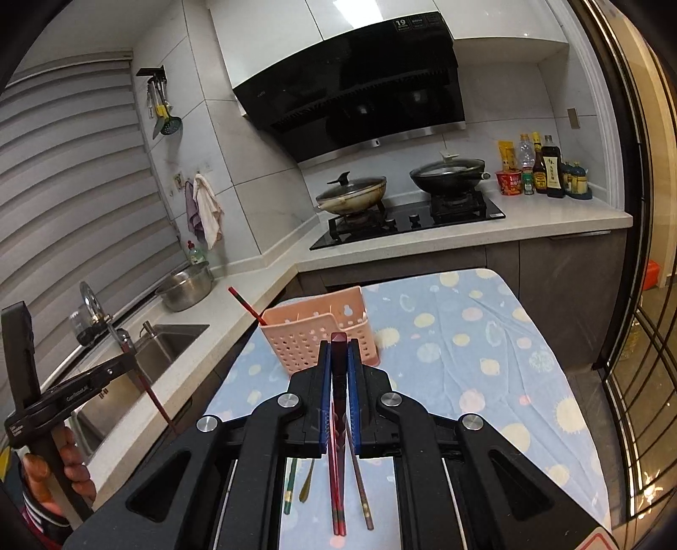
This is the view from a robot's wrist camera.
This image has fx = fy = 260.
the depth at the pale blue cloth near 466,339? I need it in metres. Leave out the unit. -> 0.457
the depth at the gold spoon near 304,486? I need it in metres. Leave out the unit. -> 0.291
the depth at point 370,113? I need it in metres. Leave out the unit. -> 1.007
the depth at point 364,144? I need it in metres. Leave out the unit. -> 1.163
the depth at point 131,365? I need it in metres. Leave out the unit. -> 0.200
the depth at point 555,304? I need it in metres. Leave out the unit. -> 0.730
